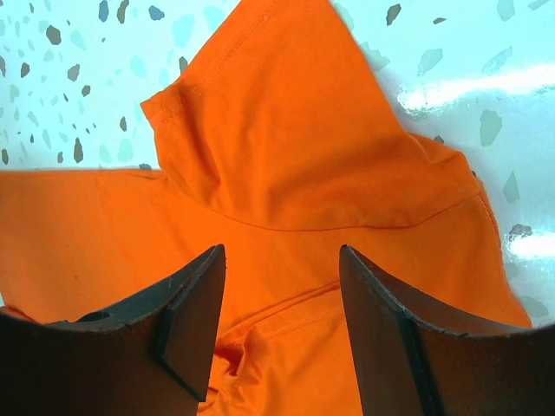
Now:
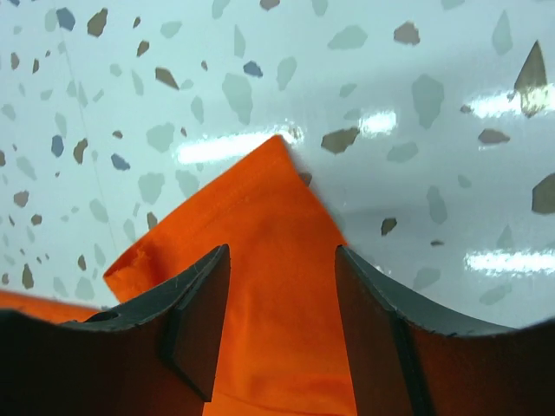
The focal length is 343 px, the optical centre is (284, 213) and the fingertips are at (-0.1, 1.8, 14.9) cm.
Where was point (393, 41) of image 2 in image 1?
out of view
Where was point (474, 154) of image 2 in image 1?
out of view
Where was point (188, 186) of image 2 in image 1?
[215, 20]
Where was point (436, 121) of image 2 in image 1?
out of view
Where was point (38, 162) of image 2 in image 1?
[87, 32]
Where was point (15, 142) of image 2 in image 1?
[68, 17]
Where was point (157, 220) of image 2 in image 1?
[187, 62]
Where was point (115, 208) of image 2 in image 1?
[152, 60]
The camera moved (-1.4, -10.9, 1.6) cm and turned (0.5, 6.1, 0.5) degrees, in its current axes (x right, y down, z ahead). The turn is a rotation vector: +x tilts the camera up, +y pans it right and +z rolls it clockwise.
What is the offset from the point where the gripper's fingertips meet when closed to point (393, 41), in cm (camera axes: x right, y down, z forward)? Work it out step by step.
Same point in image 1: out of view, so can't triangulate
Depth by eye ~ 14.6 cm
Right of the camera = (x - centre x) * depth / focal length = (393 - 284) * 14.6 / 343 = 4.6 cm
Down from the camera = (y - centre y) * depth / focal length = (41 - 213) * 14.6 / 343 = -7.3 cm
Offset = (right, down, depth) - fingertips = (4.6, -7.3, 14.6) - (-0.1, 1.8, 14.9) = (4.7, -9.1, -0.3) cm
Between the fingers? no
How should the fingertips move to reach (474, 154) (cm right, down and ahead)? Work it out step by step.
Same point in image 1: out of view, so can't triangulate
Depth by eye ~ 14.5 cm
Right of the camera ~ 8.2 cm
Down from the camera ~ -2.5 cm
Offset = (right, down, depth) - fingertips = (8.2, -2.5, 14.5) - (-0.1, 1.8, 14.9) = (8.3, -4.3, -0.4) cm
Between the fingers? no
